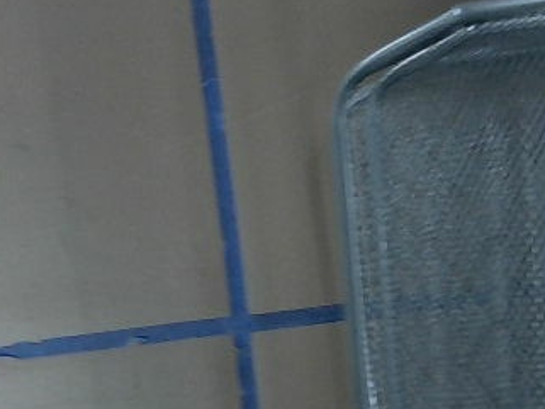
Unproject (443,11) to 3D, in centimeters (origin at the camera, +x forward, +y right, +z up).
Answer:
(42.2, 9.0, 10.2)

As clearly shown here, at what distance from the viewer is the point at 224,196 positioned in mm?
432

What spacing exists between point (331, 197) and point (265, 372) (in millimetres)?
104

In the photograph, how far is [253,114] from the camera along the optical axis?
42.8cm

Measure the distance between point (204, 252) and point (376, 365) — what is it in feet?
0.37

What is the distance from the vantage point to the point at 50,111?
0.43 metres

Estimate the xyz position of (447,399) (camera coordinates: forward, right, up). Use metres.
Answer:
(0.431, 0.094, -0.105)

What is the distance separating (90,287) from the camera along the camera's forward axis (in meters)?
0.43

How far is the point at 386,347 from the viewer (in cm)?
43.6

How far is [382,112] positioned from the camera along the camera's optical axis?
42.5cm

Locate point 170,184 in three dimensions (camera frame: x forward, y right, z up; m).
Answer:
(0.431, -0.056, 0.011)

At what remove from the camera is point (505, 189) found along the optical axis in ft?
1.38

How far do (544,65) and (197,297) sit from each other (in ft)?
0.72

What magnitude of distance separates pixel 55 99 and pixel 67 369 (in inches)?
5.94

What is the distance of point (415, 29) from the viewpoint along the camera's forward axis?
42.3cm

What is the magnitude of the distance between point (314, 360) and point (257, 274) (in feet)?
0.19

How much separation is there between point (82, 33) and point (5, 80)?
0.05 metres

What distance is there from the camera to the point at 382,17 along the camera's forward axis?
0.42 metres
